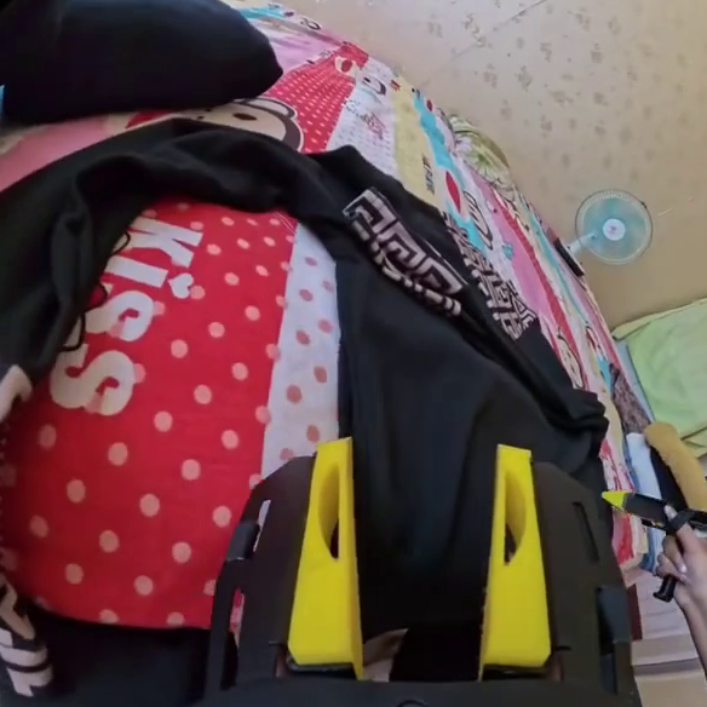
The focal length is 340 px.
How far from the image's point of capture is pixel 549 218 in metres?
1.588

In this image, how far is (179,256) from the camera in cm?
16.4

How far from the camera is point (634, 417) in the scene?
771 millimetres

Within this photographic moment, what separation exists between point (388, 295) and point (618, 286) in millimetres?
2341

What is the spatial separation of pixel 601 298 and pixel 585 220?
82.0 cm

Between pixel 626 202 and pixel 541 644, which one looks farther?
pixel 626 202

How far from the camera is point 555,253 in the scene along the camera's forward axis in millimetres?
1322

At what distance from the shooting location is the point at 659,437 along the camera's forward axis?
0.573 meters

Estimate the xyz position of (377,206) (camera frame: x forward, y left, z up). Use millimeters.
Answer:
(252, -14, 111)

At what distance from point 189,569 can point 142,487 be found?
0.036 m

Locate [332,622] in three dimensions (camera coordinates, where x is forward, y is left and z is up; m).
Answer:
(0.056, 0.007, -0.054)

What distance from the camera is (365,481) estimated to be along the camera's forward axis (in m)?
0.151

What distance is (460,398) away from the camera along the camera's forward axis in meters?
0.209

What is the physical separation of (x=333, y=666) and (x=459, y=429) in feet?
0.531

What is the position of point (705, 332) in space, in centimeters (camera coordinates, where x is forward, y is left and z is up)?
(153.8, -229.9, 34.9)

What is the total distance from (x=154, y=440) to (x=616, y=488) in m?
0.599

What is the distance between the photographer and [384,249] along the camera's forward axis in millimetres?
251

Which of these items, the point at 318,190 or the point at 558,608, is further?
the point at 318,190

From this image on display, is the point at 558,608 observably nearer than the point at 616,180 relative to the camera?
Yes

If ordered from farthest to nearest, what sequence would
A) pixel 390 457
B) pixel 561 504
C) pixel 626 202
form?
pixel 626 202 → pixel 390 457 → pixel 561 504

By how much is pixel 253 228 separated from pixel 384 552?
0.660 ft

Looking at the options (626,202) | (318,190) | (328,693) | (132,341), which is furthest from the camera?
(626,202)

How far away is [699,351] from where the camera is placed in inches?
60.11
